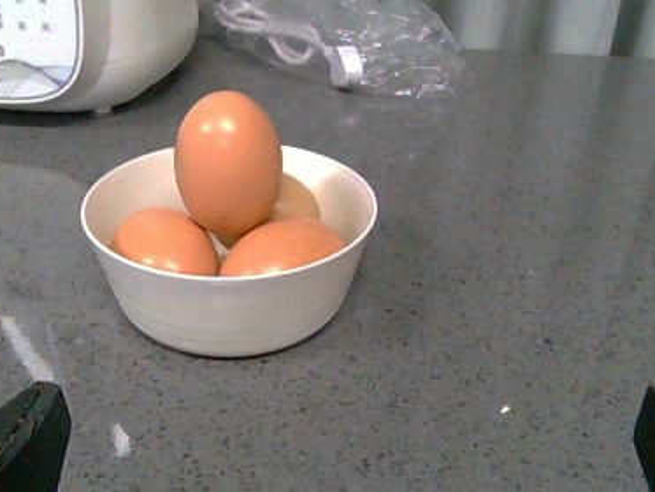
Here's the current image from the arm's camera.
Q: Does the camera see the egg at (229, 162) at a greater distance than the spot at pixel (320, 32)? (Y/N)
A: N
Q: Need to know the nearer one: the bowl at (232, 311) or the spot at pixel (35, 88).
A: the bowl at (232, 311)
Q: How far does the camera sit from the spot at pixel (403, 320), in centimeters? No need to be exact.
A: 30 centimeters
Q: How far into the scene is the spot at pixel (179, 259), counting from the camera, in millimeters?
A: 265 millimeters
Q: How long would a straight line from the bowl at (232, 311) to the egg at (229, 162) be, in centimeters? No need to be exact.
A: 6 centimeters
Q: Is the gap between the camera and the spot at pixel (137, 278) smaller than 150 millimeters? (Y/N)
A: N
